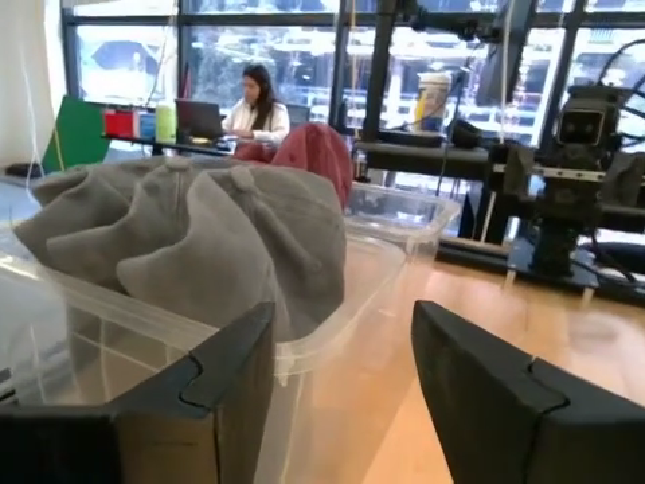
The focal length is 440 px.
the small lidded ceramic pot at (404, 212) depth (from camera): no small lidded ceramic pot in view
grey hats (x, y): (186, 242)
